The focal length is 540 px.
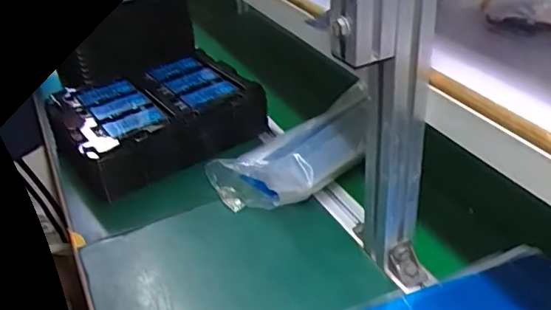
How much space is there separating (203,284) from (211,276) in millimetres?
14

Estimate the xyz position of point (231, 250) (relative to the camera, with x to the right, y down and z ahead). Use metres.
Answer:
(-0.052, 0.114, 0.644)

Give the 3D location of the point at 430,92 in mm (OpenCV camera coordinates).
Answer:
(143, -57, 496)

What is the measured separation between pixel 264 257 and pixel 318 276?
7.1 cm

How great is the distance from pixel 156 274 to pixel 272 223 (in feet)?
0.50

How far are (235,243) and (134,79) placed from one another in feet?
1.16

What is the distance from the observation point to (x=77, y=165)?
71.8 centimetres

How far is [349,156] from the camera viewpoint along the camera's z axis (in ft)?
2.42

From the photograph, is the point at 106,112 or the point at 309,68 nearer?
the point at 106,112

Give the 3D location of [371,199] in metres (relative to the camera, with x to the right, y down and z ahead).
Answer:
(0.107, 0.050, 0.605)

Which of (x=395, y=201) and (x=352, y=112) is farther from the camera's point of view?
(x=352, y=112)

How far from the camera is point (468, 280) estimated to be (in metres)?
0.55

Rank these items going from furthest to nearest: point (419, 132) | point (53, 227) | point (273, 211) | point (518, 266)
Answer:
1. point (53, 227)
2. point (273, 211)
3. point (518, 266)
4. point (419, 132)

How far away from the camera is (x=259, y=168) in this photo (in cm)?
66.8

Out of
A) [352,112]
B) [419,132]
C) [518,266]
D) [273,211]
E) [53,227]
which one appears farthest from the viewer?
[53,227]

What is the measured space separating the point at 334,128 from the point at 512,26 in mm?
300

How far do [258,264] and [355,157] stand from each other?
0.666 ft

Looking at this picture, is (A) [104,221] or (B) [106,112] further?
(B) [106,112]

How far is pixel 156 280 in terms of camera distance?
60.3cm

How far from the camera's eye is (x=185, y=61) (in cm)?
89.6

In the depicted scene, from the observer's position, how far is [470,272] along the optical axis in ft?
1.87

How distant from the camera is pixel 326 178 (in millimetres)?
716

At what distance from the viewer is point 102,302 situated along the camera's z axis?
56.3 cm
